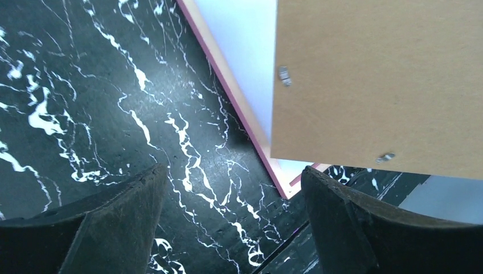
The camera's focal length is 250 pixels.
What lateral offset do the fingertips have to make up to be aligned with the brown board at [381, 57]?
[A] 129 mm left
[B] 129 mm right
B
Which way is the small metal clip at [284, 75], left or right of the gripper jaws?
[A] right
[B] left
A
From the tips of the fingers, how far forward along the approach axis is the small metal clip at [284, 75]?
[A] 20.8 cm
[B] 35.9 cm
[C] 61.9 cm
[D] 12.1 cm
D
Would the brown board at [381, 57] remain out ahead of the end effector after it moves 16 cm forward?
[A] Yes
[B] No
B
